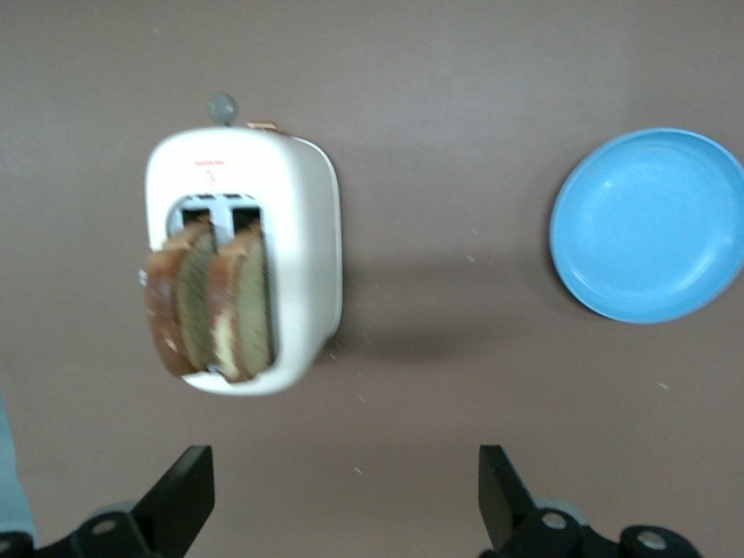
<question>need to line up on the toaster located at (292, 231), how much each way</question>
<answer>Left by 55 mm, up by 86 mm.</answer>
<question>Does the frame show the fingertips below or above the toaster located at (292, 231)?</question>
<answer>Below.</answer>
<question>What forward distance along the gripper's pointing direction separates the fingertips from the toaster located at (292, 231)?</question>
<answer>196 mm.</answer>
